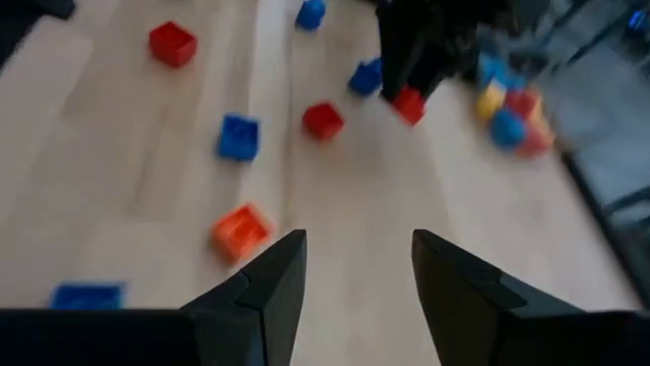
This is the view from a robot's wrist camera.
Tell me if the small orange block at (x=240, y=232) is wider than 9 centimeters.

no

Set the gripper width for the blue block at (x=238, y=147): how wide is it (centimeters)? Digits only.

3.2

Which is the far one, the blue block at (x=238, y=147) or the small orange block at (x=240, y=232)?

blue block

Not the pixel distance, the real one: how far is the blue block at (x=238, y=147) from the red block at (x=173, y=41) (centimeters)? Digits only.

12.8

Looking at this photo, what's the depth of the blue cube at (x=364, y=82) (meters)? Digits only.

0.417

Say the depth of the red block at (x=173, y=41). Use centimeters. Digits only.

30.8

